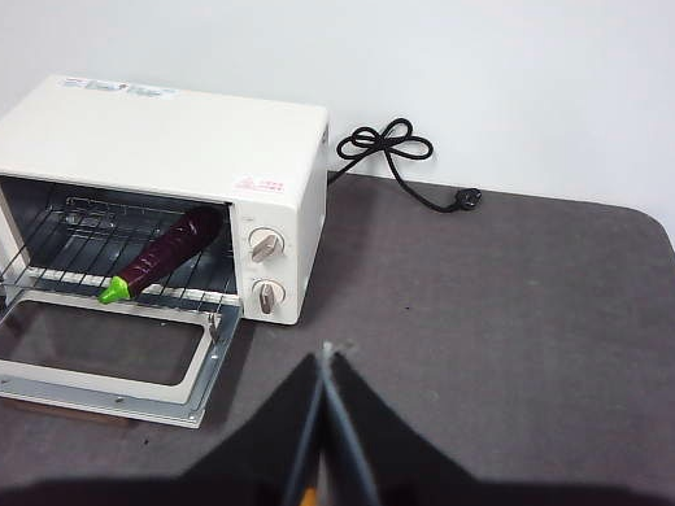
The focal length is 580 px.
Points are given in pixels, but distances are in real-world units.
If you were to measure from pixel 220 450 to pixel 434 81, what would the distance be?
0.830 meters

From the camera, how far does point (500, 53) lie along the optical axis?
2.671 feet

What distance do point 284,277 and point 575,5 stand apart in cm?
51.5

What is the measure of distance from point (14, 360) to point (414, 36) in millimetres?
649

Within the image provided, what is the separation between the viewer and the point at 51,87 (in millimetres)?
708

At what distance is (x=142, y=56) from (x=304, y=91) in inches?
9.95

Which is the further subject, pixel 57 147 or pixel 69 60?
pixel 69 60

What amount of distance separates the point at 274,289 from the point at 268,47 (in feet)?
1.315

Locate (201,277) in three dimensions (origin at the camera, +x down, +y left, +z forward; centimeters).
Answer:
(2.9, 16.5, 70.6)

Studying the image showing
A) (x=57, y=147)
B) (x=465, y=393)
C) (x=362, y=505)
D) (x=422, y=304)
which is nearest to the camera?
(x=362, y=505)

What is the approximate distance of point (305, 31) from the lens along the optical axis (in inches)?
32.68

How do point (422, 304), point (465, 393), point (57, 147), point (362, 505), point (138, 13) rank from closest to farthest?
point (362, 505) < point (57, 147) < point (465, 393) < point (422, 304) < point (138, 13)

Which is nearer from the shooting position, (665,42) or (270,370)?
(270,370)

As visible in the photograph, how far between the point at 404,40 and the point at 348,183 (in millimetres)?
237

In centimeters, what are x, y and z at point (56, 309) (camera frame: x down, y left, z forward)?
(6.9, 34.3, 70.9)

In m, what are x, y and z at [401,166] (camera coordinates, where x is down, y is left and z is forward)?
(-0.141, -0.105, 0.954)

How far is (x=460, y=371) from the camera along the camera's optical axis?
0.686m

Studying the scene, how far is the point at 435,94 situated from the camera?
865 millimetres

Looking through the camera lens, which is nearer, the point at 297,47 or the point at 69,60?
the point at 297,47

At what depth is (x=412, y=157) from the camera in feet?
3.005

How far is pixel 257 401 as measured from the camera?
2.093 ft

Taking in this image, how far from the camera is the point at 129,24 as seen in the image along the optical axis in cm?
85.9

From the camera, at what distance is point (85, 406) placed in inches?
22.22
